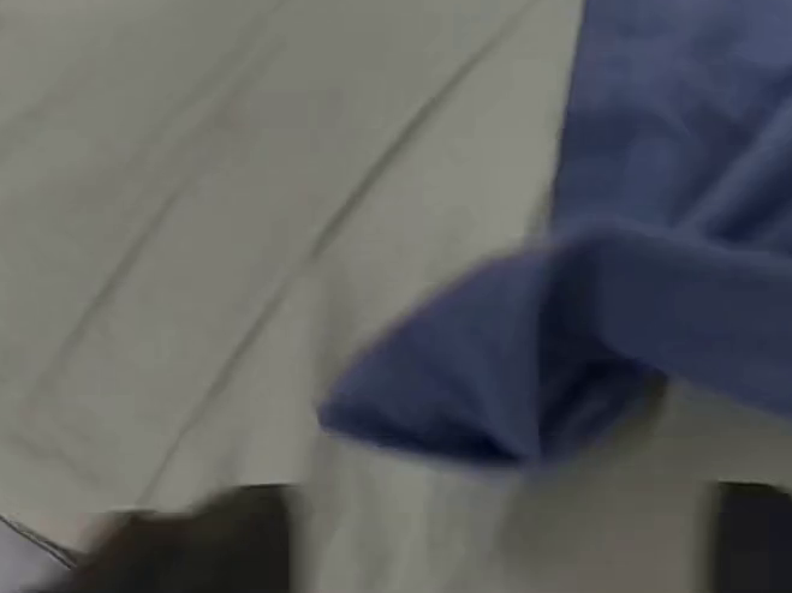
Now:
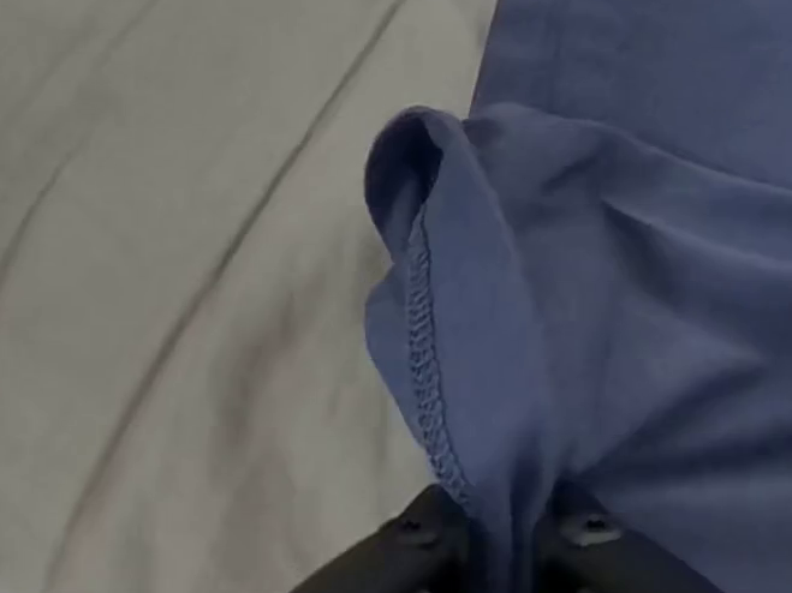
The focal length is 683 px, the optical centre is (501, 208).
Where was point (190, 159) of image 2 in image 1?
[305, 169]
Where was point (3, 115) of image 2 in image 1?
[145, 136]
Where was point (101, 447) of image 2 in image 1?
[209, 385]
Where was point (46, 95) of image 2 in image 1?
[184, 121]
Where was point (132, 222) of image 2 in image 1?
[254, 215]
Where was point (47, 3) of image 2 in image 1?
[185, 55]
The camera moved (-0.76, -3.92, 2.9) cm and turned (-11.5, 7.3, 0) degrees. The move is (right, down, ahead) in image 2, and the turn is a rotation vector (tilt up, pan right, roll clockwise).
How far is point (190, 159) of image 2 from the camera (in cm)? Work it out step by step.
Same point in image 1: (305, 169)
Lens distortion: too large to triangulate
Estimated depth ≈ 15.9 cm
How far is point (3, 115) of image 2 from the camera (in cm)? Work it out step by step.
Same point in image 1: (145, 136)
Lens distortion: too large to triangulate
Estimated depth ≈ 15.8 cm
